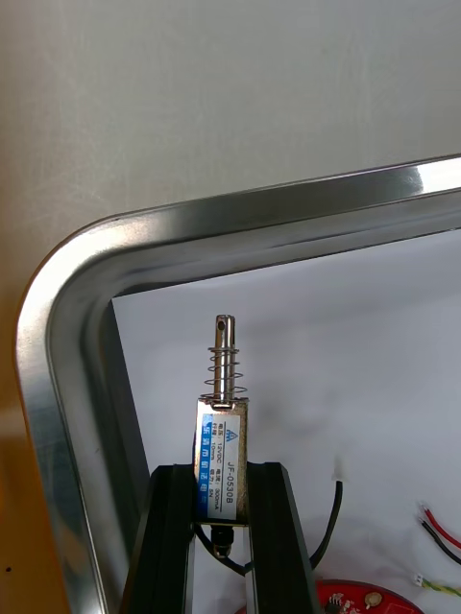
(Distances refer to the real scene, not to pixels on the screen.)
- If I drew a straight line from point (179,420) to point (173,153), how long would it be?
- 4.0 inches
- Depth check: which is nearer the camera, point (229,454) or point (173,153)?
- point (229,454)
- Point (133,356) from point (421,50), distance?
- 6.7 inches
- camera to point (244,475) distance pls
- 3.8 inches
